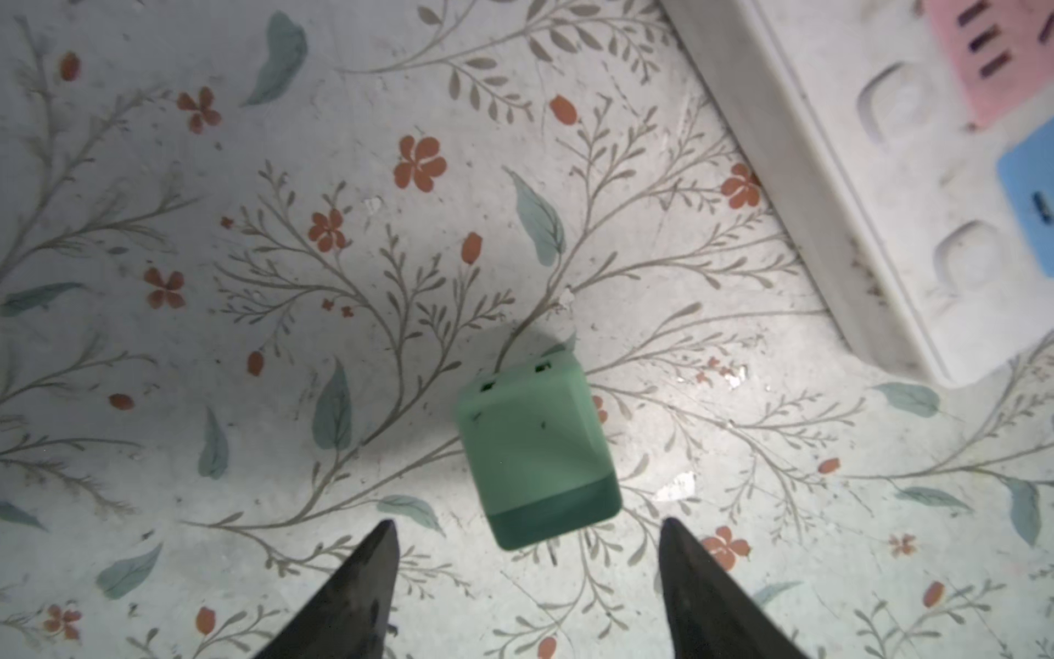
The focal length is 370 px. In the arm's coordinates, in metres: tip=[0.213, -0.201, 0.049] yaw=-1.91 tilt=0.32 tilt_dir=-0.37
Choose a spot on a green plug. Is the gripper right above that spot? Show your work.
Green plug: at (532, 435)
Going straight down, the gripper lands at: (524, 505)
Error right in the image ≈ 0.002 m
Error up in the image ≈ 0.020 m
Image right, in the arm's axes = (cos(yaw), sin(yaw)) = (cos(-1.91), sin(-1.91)) = (-0.333, -0.943)
Image up, in the arm's axes = (-sin(yaw), cos(yaw)) = (0.943, -0.333)
Move = error right × image right + error up × image up = 0.002 × (-0.333, -0.943) + 0.020 × (0.943, -0.333) = (0.018, -0.009) m
Goal = tip + move = (0.213, -0.201) + (0.018, -0.009) = (0.231, -0.210) m
Length of the move = √(0.018² + (-0.009)²) = 0.02012 m
Lined up (within 0.02 m)? 0.02012 ≥ 0.02, so no
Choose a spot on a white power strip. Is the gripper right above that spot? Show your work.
White power strip: at (832, 81)
Going straight down, the gripper lands at: (524, 505)
Error right in the image ≈ 0.073 m
Error up in the image ≈ 0.105 m
Image right, in the arm's axes = (cos(yaw), sin(yaw)) = (cos(-1.91), sin(-1.91)) = (-0.333, -0.943)
Image up, in the arm's axes = (-sin(yaw), cos(yaw)) = (0.943, -0.333)
Move = error right × image right + error up × image up = 0.073 × (-0.333, -0.943) + 0.105 × (0.943, -0.333) = (0.075, -0.104) m
Goal = tip + move = (0.213, -0.201) + (0.075, -0.104) = (0.288, -0.305) m
Length of the move = √(0.075² + (-0.104)²) = 0.128 m
Lined up (within 0.02 m)? 0.128 ≥ 0.02, so no
